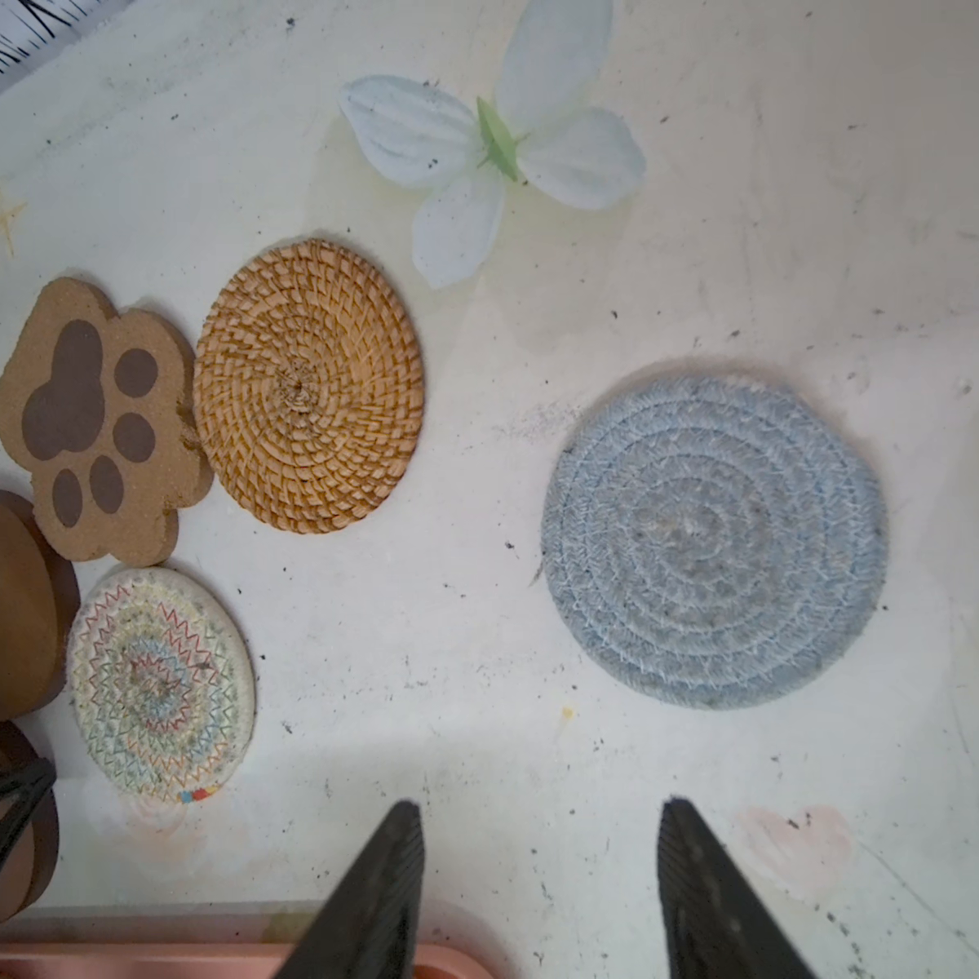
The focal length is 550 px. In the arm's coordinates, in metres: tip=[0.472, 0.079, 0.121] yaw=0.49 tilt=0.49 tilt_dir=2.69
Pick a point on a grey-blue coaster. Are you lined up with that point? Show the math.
Grey-blue coaster: at (713, 543)
Spot straight below the gripper: (621, 649)
Error right in the picture ≈ 0.030 m
Error up in the picture ≈ 0.036 m
Picture right, in the arm's axes = (cos(yaw), sin(yaw)) = (cos(0.49), sin(0.49)) = (0.882, 0.471)
Picture up, in the arm's axes = (-sin(yaw), cos(yaw)) = (-0.471, 0.882)
Move = error right × picture right + error up × picture up = 0.030 × (0.882, 0.471) + 0.036 × (-0.471, 0.882) = (0.010, 0.046) m
Goal = tip + move = (0.472, 0.079) + (0.010, 0.046) = (0.482, 0.125) m
Distance to move = √(0.010² + 0.046²) = 0.047 m
Lined up (within 0.02 m)? 0.047 ≥ 0.02, so no
